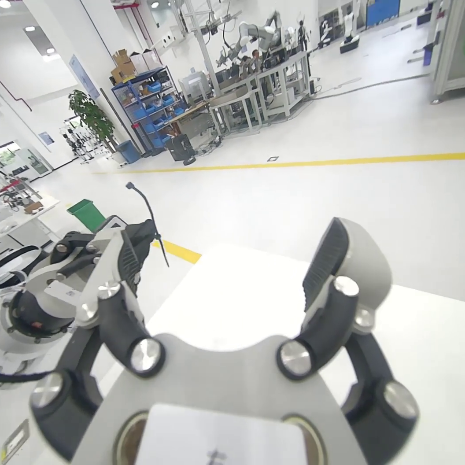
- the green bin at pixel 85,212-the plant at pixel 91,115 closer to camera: the green bin
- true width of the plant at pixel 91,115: 0.53 metres
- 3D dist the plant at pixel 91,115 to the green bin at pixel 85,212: 3.76 metres
